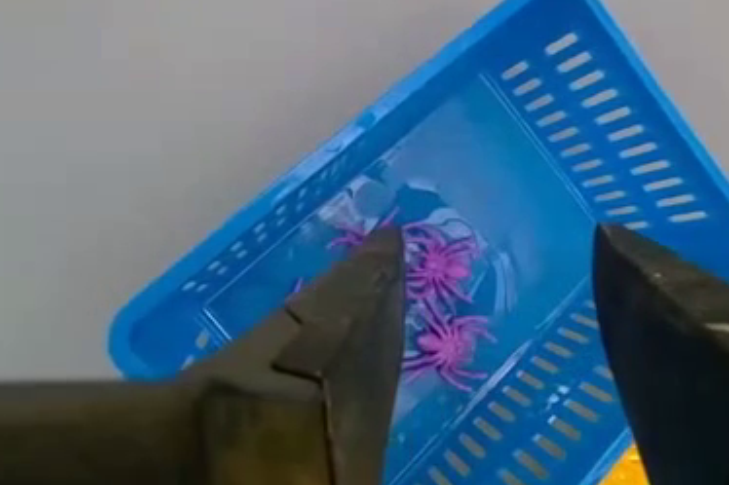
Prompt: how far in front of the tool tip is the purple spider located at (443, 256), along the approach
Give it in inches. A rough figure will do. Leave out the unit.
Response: 4

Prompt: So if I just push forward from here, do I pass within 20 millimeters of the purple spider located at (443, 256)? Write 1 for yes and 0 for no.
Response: 0

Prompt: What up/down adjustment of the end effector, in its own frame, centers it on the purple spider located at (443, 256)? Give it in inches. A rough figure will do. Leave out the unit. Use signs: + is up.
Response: -2

